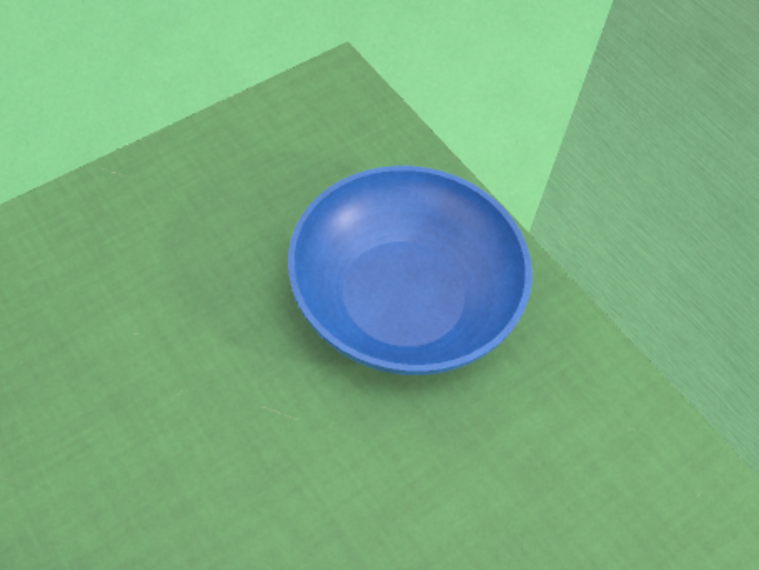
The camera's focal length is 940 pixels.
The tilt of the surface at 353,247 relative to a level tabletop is 31°.
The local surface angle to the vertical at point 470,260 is 56°.
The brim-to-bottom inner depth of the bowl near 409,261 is 35mm.
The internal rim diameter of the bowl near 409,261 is 134mm.
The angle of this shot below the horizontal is 58°.
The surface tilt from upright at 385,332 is 88°.
